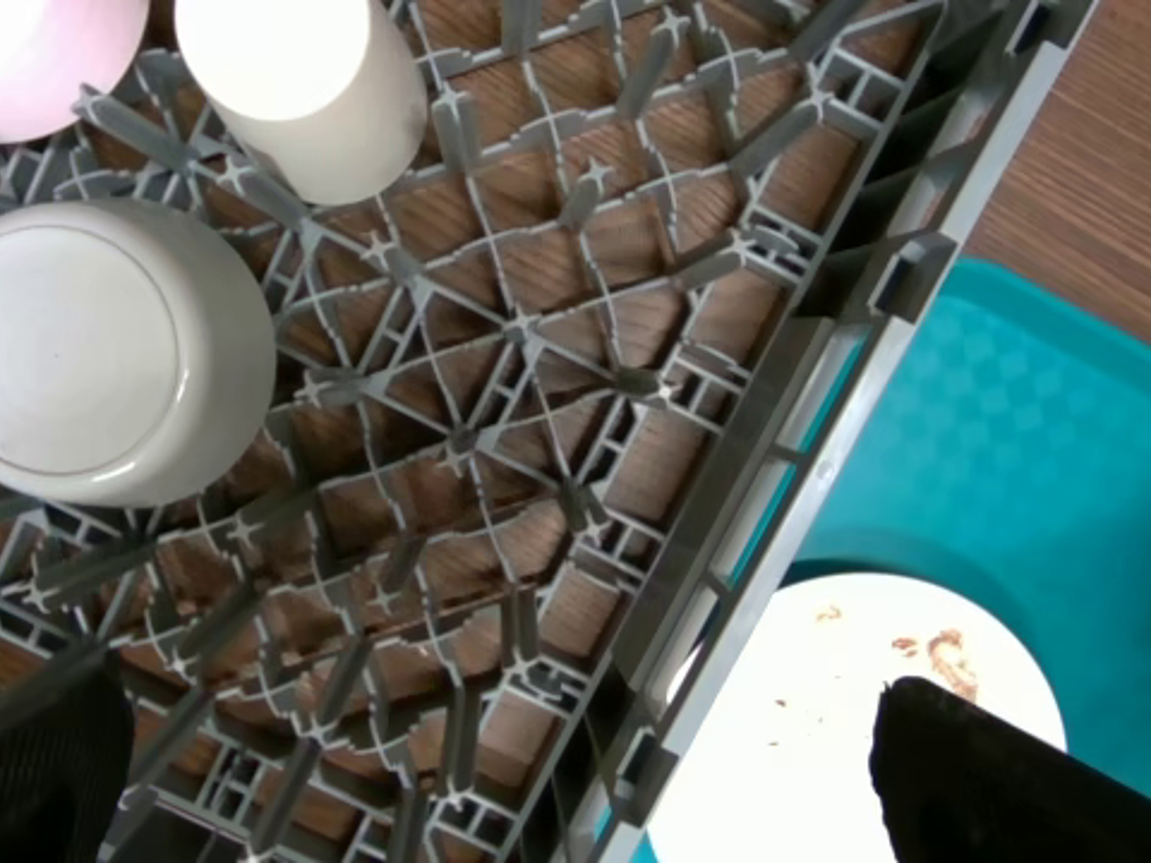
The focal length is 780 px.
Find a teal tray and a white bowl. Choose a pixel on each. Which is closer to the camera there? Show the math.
Teal tray: at (1017, 495), depth ≈ 35.2 cm
White bowl: at (97, 327), depth ≈ 25.0 cm
Compare the depths: 25.0 < 35.2
Closer to the camera: white bowl
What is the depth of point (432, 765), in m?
0.357
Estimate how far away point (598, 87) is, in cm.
33.0
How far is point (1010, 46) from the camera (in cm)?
25.9
